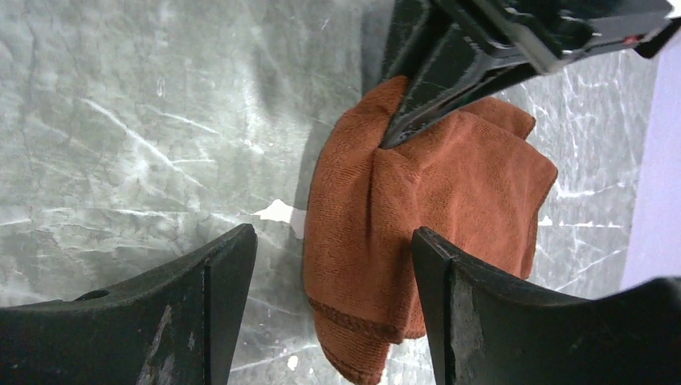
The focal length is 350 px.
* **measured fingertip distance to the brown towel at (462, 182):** 124 mm
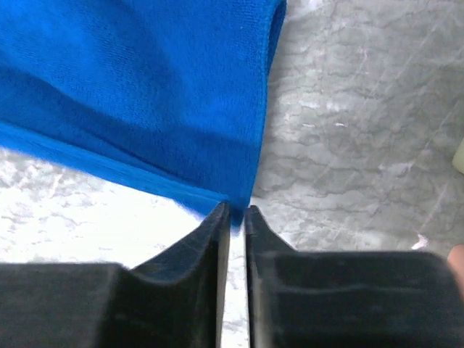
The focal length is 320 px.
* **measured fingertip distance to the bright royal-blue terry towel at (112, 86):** 107 mm
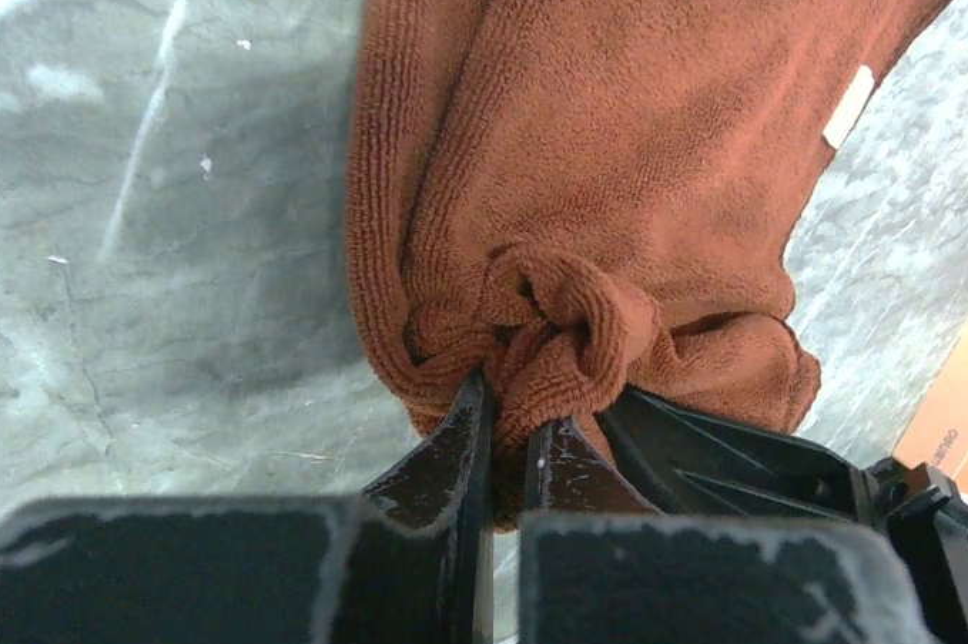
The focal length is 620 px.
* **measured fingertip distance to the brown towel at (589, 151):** 59 mm
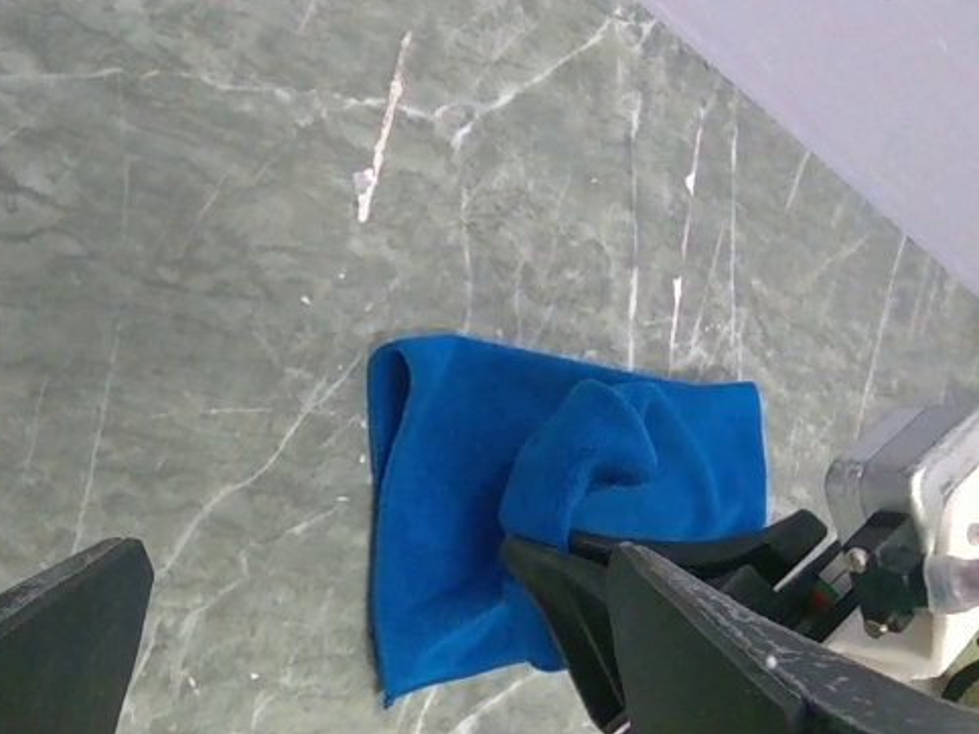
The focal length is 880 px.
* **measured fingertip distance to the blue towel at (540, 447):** 256 mm
